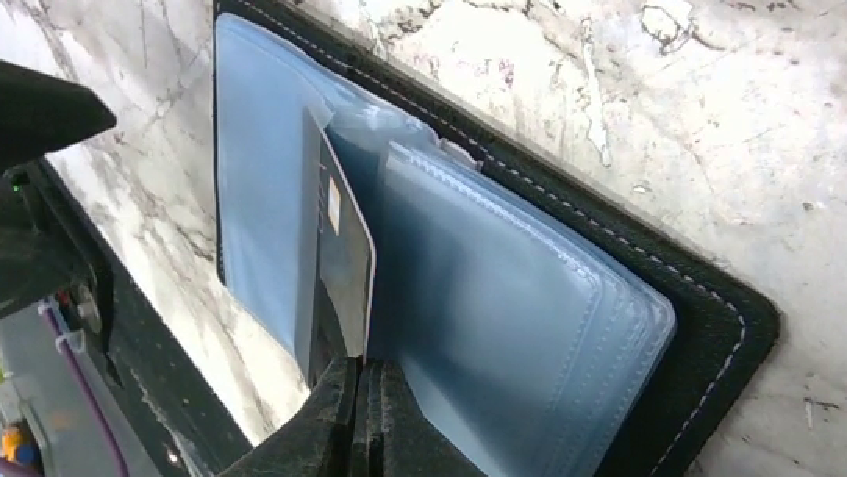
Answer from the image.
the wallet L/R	right
